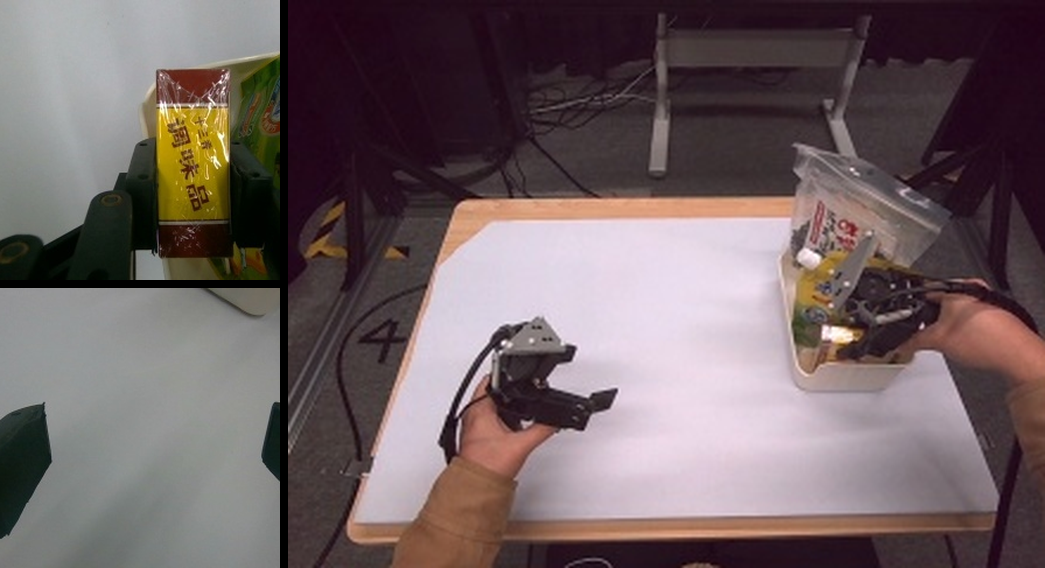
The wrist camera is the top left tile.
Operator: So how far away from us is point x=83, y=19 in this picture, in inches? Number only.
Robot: 8.1
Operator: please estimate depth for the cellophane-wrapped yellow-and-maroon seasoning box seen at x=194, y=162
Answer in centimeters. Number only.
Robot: 8.3
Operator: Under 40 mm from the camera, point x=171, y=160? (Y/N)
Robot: N
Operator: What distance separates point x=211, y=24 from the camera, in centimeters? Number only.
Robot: 20.3
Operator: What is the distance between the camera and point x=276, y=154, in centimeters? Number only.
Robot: 11.6
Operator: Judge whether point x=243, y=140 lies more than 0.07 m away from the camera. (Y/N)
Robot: Y
